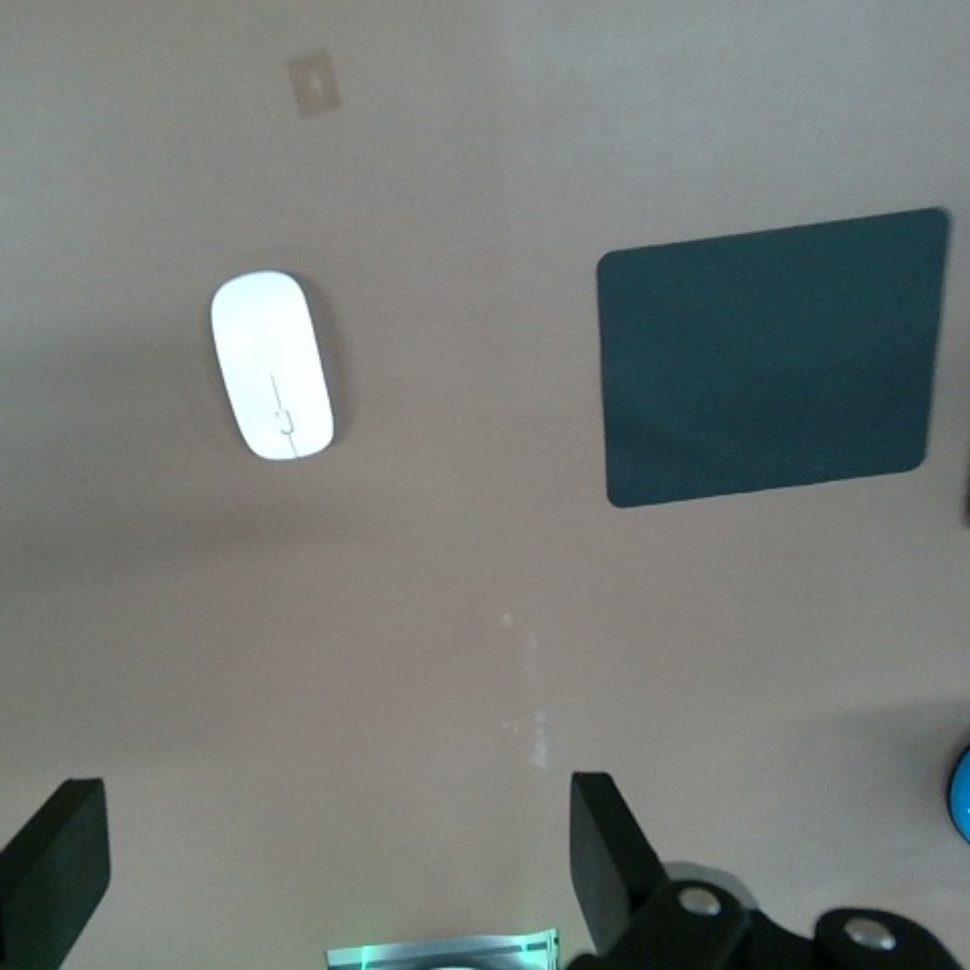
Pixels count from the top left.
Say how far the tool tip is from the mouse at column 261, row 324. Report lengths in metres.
0.340 m.

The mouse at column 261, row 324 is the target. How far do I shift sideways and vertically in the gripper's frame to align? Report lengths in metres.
Left by 0.066 m, up by 0.135 m.

